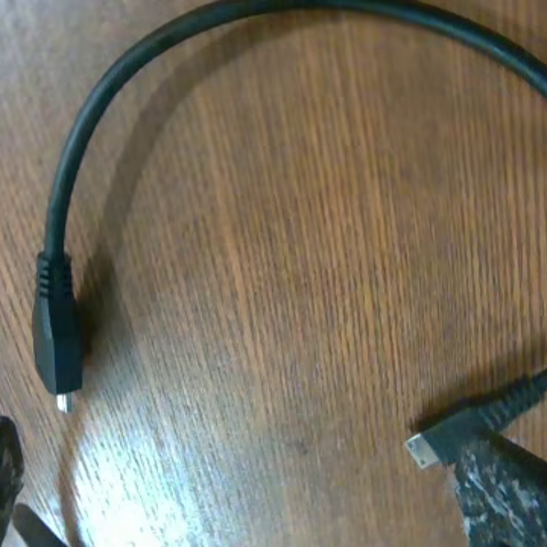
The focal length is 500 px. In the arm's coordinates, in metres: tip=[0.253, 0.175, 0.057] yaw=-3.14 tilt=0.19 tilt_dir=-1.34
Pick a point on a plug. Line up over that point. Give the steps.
Plug: at (56, 333)
Where the gripper would land: (256, 321)
Gap right in the image ~ -0.060 m
Gap up in the image ~ -0.001 m
Image right, in the arm's axes = (cos(yaw), sin(yaw)) = (cos(-3.14), sin(-3.14)) = (-1.000, -0.002)
Image up, in the arm's axes = (-sin(yaw), cos(yaw)) = (0.002, -1.000)
Move = gap right * image right + gap up * image up = -0.060 * (-1.000, -0.002) + (-0.001) * (0.002, -1.000) = (0.060, 0.001) m
New position = tip + move = (0.253, 0.175) + (0.060, 0.001) = (0.313, 0.176) m
Distance to move = sqrt(0.060**2 + 0.001**2) = 0.060 m
Lined up before the move (within 0.02 m)? 0.060 >= 0.02, so no
